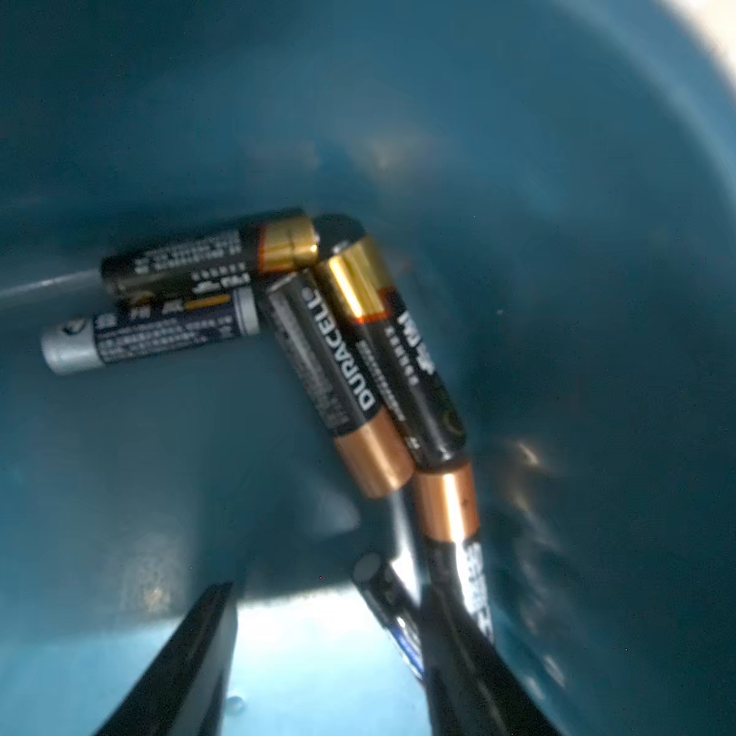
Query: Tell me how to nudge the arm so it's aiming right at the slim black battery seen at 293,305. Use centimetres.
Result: Slide 1.0cm left and 6.0cm up.
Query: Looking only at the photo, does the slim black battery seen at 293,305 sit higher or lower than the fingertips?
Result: The slim black battery seen at 293,305 is higher in the photo.
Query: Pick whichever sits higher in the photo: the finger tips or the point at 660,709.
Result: The finger tips are higher in the photo.
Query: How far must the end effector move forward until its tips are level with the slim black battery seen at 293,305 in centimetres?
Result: The slim black battery seen at 293,305: 2.0cm.
